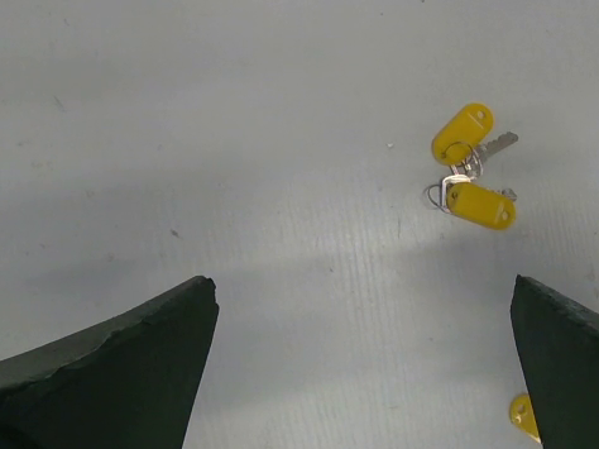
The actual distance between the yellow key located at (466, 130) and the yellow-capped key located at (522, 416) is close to 18.6 centimeters.
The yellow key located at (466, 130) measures 2.3 centimeters across.
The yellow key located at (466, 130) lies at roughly 31.4 centimeters from the camera.
